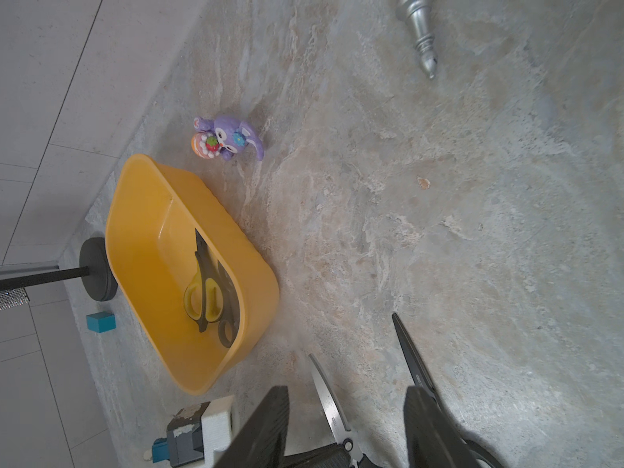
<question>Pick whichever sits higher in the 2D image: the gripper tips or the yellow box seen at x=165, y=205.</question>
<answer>the yellow box seen at x=165, y=205</answer>
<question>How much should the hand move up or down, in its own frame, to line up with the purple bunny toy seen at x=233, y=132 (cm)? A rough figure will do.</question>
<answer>6 centimetres up</answer>
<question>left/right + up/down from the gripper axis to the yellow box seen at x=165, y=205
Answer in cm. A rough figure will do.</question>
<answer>25 centimetres to the left, then 3 centimetres down</answer>
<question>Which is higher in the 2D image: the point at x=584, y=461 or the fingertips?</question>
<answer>the fingertips</answer>
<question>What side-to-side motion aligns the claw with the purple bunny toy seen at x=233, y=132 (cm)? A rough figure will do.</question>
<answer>12 centimetres to the left</answer>
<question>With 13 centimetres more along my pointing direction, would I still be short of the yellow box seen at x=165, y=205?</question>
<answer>yep</answer>
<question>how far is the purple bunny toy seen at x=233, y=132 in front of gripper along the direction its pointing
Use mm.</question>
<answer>~231 millimetres</answer>
